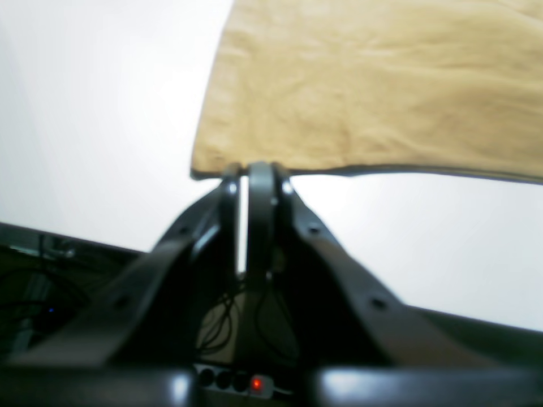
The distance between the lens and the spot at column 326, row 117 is 21.6 cm.
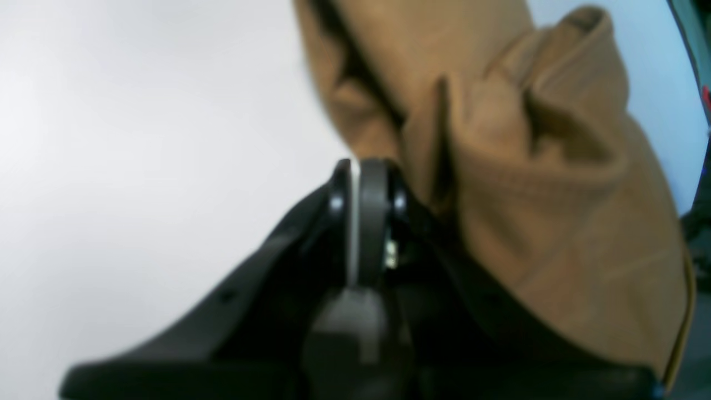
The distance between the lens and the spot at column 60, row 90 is 6.5 cm.
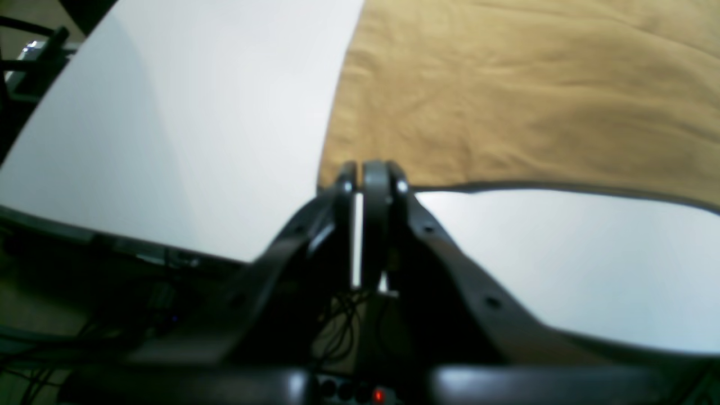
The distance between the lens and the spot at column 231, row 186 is 20.8 cm.
